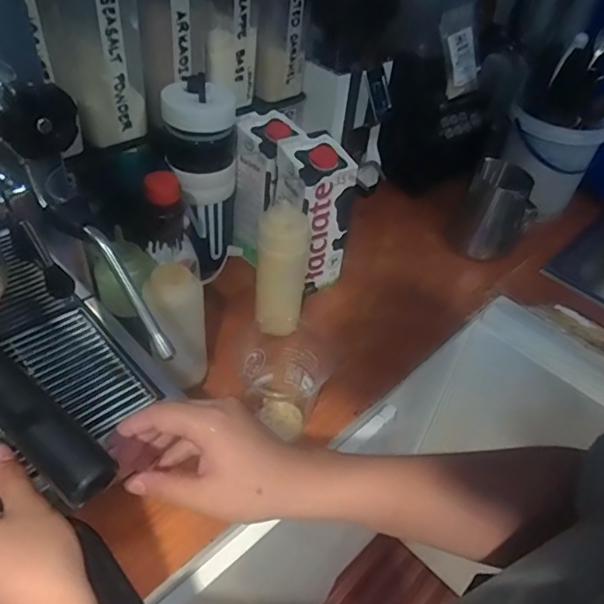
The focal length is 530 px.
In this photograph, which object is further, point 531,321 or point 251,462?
point 531,321

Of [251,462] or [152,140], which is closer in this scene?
[251,462]

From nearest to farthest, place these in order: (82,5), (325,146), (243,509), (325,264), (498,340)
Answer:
(243,509) < (82,5) < (325,146) < (325,264) < (498,340)

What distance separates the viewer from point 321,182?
2.041ft

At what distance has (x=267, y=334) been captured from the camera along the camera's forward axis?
0.658 metres

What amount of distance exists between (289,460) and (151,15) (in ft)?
1.610

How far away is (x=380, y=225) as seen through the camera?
0.872 metres

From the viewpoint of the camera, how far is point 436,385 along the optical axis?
2.970 feet

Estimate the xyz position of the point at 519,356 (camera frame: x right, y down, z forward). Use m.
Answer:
(0.330, 0.083, 0.803)

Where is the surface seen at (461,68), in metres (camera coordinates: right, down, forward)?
(0.256, -0.375, 0.852)

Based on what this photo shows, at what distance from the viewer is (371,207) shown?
2.957 feet

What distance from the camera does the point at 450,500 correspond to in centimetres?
37.8

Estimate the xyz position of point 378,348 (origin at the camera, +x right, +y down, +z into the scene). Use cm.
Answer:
(9.8, 6.0, 68.0)

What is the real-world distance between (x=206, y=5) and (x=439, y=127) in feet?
1.392

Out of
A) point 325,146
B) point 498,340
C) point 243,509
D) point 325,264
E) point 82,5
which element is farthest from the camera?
point 498,340

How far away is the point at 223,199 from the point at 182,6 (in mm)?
218

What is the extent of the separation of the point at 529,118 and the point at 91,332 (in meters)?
0.723

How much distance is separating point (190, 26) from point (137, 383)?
415mm

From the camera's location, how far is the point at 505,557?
0.382 metres

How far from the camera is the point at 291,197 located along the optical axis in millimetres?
654

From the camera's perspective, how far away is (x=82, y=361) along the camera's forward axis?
1.600 feet

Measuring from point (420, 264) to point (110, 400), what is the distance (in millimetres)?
487

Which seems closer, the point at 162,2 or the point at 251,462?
the point at 251,462
